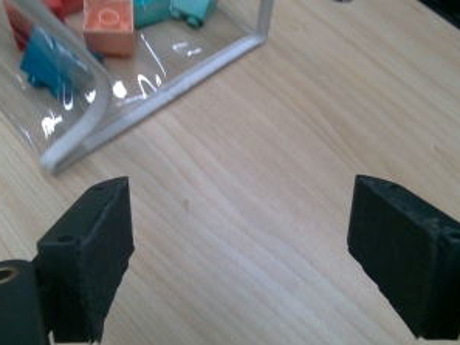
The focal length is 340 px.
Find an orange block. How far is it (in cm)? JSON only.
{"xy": [109, 30], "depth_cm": 21.7}
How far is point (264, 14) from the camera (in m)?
0.26
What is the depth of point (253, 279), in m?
0.19
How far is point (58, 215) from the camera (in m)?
0.18
